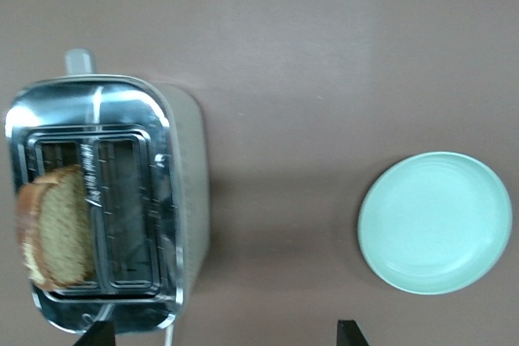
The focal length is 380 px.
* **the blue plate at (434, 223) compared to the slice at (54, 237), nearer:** the slice
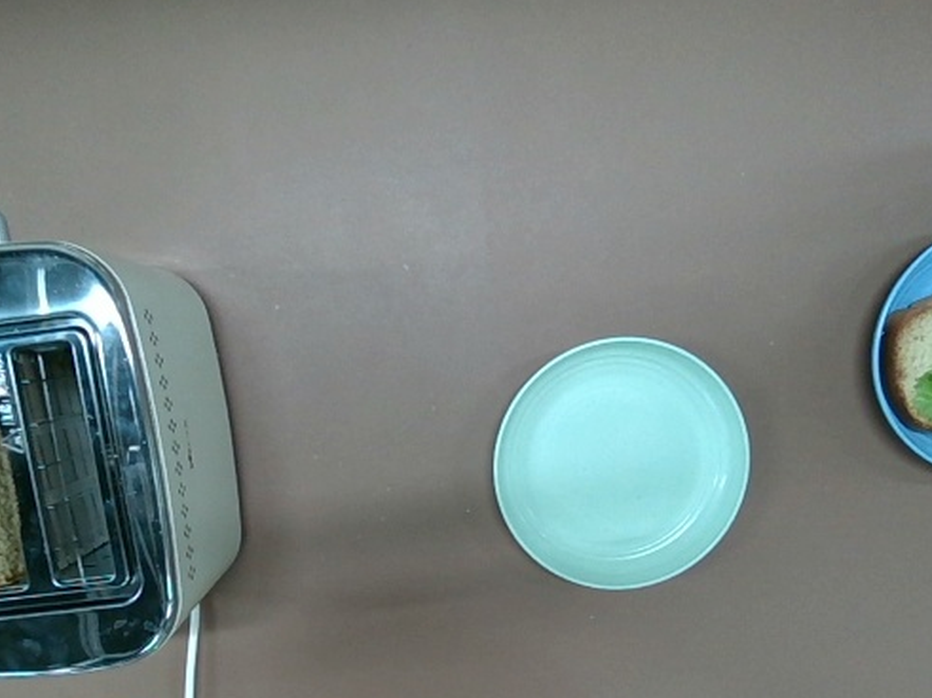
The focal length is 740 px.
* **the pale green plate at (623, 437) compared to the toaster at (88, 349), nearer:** the toaster
